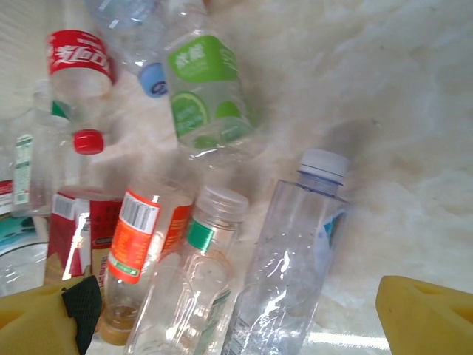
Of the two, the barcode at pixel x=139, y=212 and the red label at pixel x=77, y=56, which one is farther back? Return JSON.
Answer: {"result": "red label"}
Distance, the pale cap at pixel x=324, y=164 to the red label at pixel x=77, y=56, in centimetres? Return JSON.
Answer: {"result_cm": 27.4}
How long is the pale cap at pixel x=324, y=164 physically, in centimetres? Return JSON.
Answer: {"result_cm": 3.1}
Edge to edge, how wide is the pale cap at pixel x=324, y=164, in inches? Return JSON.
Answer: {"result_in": 0.7}
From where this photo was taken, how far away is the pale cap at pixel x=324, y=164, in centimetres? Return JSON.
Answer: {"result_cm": 19.3}
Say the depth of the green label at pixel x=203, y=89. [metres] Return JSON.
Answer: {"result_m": 0.221}
